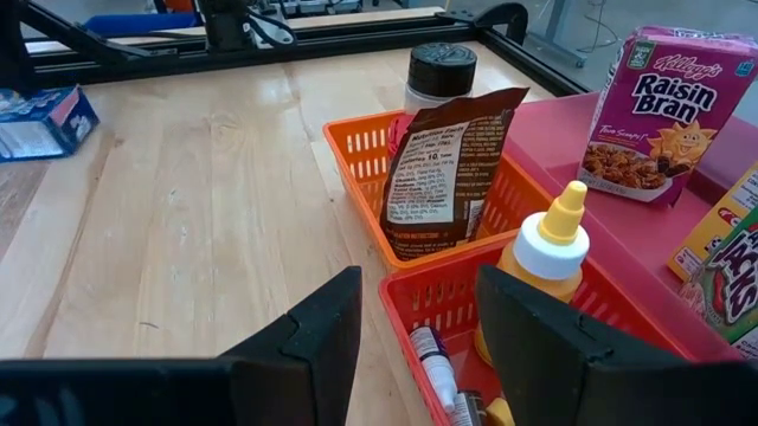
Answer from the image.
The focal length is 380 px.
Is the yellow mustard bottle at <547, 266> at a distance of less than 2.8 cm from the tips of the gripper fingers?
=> No.
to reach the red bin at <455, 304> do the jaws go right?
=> Yes.
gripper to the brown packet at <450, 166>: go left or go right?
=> Right.
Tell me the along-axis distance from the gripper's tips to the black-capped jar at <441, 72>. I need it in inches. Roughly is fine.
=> 6 in.
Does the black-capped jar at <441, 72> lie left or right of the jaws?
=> Right.
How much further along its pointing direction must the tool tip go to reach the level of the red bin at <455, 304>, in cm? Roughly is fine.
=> 9 cm.
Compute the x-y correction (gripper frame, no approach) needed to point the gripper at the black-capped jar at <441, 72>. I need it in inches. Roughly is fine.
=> 1 in right, 2 in up.
